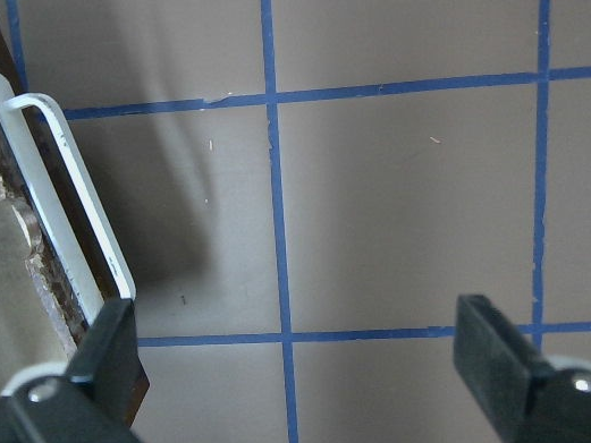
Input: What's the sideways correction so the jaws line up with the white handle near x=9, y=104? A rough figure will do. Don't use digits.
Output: one hundred seventy-seven millimetres to the left
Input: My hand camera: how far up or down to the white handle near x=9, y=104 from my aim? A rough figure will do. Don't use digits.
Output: forty-seven millimetres up
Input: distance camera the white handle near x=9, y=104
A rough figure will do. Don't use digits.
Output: three hundred forty-six millimetres
